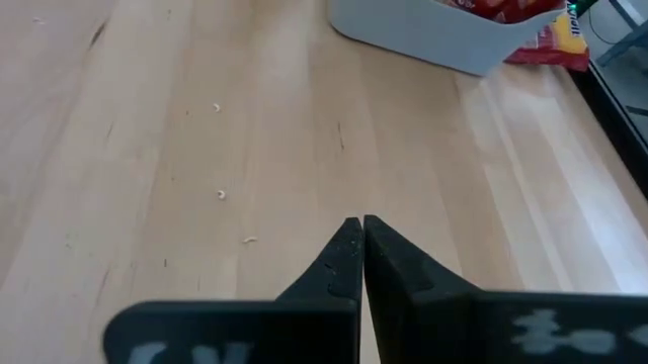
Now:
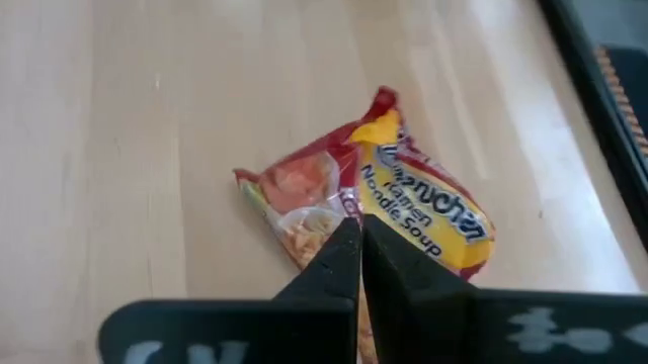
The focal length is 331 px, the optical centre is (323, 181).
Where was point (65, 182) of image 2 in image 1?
[97, 316]
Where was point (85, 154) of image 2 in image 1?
[129, 278]
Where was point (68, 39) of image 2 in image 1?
[137, 142]
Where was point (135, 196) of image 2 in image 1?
hidden
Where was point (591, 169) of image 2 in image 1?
out of view
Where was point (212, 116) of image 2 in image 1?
[277, 239]
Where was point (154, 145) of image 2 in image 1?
[209, 271]
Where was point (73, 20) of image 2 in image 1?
[146, 123]
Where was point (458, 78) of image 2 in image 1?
[533, 207]
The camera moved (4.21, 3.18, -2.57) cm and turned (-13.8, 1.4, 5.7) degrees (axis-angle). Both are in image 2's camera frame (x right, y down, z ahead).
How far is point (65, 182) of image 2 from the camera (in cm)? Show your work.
Same point in image 1: (97, 316)
Lens distortion: small
Without the rotation = (97, 316) rotated by (13.8, -1.4, -5.7) degrees = (112, 252)
Shift in y = 252 − 182 = 70 px
Pixels from centre = 252 − 181 = 71 px
Depth = (focal length × move down − pixels from centre × move ahead) ÷ shift = (331 × 3.18 − 71 × (-2.57)) ÷ 70 = (1052.58 − (-182.47)) ÷ 70 = 1235.05 ÷ 70 = 17.6 cm
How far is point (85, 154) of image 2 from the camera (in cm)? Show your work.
Same point in image 1: (129, 278)
Lens distortion: small
Without the rotation = (129, 278) rotated by (13.8, -1.4, -5.7) degrees = (134, 215)
Shift in y = 215 − 154 = 61 px
Pixels from centre = 215 − 181 = 34 px
Depth = (focal length × move down − pixels from centre × move ahead) ÷ shift = (331 × 3.18 − 34 × (-2.57)) ÷ 61 = (1052.58 − (-87.38)) ÷ 61 = 1139.96 ÷ 61 = 18.7 cm
